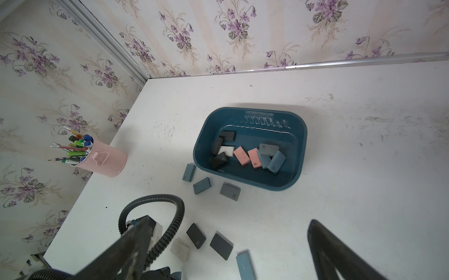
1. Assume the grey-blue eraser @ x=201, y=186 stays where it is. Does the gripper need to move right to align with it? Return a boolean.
false
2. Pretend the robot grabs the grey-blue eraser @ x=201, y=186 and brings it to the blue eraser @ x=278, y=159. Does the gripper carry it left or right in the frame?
right
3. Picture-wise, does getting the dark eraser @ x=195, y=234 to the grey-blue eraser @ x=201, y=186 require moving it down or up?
up
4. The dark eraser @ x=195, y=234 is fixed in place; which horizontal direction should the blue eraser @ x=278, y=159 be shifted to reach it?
left
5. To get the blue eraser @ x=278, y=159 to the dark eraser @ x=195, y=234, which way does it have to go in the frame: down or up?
down
